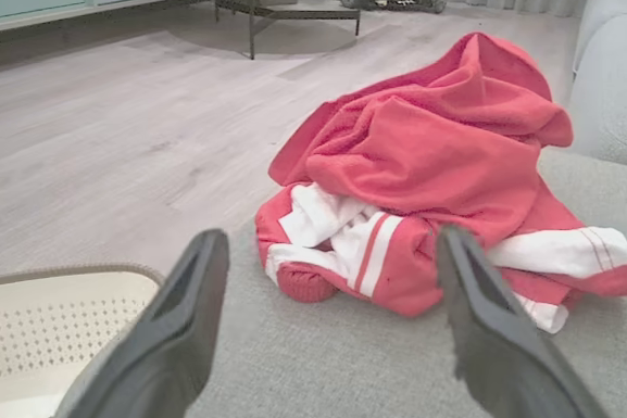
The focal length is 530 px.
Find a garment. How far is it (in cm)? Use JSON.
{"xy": [408, 160], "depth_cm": 29.7}
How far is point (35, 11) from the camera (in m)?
1.825
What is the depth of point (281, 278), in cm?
31.3
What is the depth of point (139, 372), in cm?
7.2
